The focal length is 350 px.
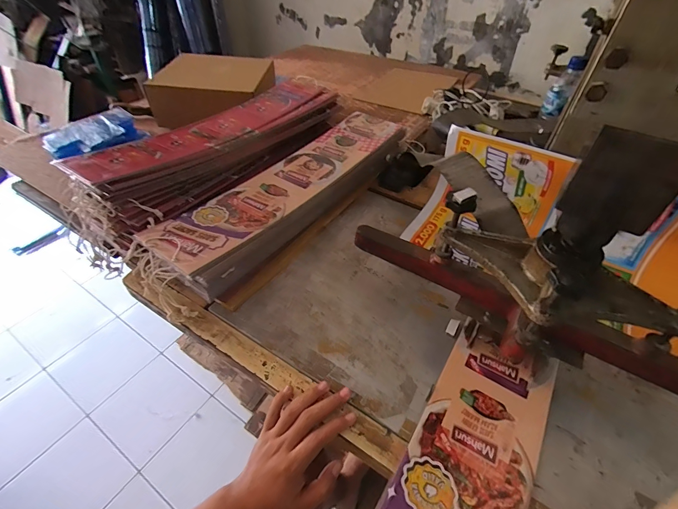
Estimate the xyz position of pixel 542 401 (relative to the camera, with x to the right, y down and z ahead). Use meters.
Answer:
(0.246, 0.177, 0.416)

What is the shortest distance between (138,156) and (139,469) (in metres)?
1.11

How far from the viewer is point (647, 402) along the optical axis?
16.67 inches

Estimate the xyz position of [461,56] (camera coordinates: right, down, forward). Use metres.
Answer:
(0.564, -0.911, 1.587)

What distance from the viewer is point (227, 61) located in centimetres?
106.3

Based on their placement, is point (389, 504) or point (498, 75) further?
point (498, 75)

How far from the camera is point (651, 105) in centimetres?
23.5

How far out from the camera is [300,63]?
1.33 meters

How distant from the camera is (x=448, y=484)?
1.143 feet

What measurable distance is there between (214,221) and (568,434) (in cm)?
53.7

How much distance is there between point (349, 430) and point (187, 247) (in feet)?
1.04

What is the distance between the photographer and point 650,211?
0.923 ft

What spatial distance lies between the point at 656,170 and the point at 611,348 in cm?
22.5

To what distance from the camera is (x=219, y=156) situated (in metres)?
0.63

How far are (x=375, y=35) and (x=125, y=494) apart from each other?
218.4 centimetres

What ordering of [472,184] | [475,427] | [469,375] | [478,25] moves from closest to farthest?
[475,427] < [469,375] < [472,184] < [478,25]

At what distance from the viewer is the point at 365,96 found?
108.8 cm

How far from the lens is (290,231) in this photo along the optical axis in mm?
580

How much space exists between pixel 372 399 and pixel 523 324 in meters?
0.19

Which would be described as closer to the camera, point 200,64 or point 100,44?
point 200,64

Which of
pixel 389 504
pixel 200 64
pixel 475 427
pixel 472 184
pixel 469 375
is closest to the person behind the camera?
pixel 389 504

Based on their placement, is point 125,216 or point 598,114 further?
point 125,216

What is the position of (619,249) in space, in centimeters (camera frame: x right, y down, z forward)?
(46.1, -0.8, 56.7)
